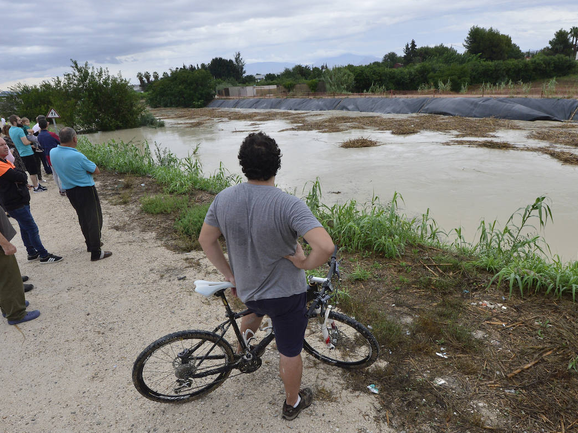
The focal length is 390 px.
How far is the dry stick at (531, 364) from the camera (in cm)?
272.3
